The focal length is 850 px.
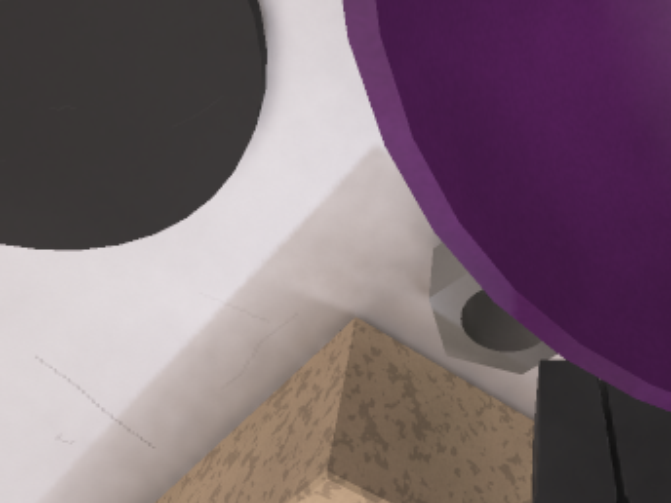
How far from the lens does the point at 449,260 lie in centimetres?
15.3

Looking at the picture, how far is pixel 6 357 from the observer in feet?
0.650

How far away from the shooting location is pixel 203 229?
166 mm

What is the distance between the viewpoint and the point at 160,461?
21.6cm

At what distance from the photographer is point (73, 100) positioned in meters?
0.147
